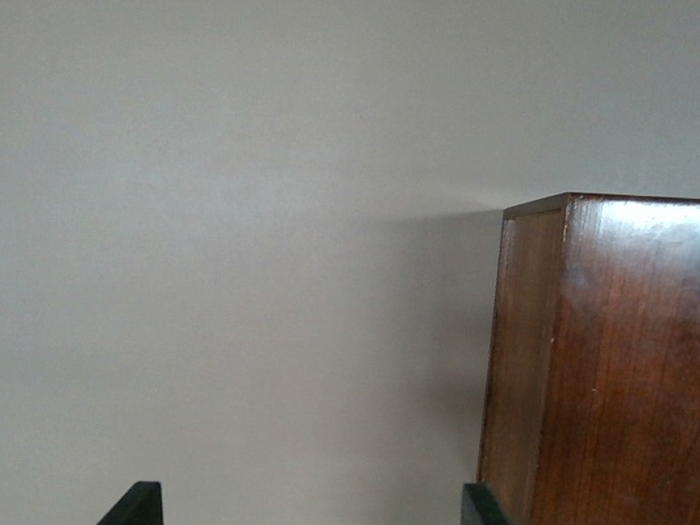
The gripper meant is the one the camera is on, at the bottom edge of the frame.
Say whether the box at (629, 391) is left of the gripper. Answer: No
distance camera the box
[centimeters] Answer: Roughly 39.8 cm
